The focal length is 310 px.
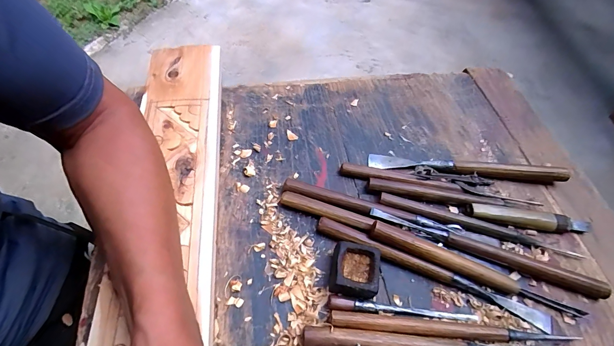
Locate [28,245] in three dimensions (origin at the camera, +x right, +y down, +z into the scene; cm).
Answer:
(-35.0, 9.1, 39.5)

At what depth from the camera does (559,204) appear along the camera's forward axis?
15.56 inches

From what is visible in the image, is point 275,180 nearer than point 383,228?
No

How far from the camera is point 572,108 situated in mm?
1208

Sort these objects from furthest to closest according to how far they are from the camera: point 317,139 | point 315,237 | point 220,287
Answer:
point 317,139
point 315,237
point 220,287

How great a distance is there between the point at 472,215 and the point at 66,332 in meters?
0.519

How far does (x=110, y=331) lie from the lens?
0.266m

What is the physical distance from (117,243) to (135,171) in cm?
6.2

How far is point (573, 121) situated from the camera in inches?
47.74

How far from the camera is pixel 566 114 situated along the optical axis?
3.988 feet

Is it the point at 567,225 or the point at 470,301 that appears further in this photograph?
the point at 567,225

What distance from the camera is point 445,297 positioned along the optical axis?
32.6 cm

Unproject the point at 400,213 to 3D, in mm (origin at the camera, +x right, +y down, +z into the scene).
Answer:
(108, 47, 364)

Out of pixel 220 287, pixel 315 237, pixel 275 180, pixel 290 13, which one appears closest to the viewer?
pixel 220 287

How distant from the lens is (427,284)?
0.333 metres

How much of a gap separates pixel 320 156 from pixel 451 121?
0.206m

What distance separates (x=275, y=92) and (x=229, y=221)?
0.225 metres

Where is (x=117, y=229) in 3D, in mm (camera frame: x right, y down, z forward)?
(-151, 45, 250)

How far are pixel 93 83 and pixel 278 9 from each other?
1445mm

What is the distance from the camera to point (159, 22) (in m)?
1.332

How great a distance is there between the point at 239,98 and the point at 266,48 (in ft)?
3.075

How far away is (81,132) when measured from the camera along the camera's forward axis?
28.4cm

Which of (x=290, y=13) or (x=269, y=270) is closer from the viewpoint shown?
(x=269, y=270)
